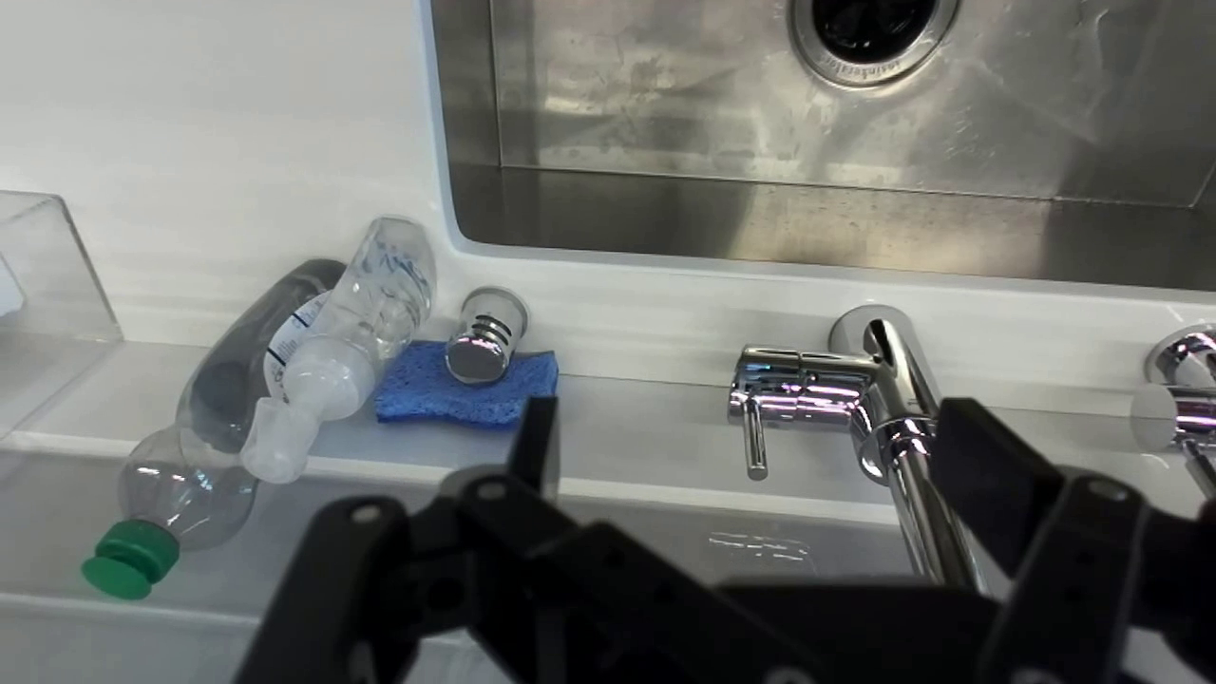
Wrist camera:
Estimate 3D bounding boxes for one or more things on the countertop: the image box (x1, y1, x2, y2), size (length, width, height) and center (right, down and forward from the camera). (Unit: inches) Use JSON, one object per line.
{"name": "clear pump bottle", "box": [241, 217, 436, 484], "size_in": [3.0, 1.9, 6.3], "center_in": [-5.5, -0.2, 15.7]}

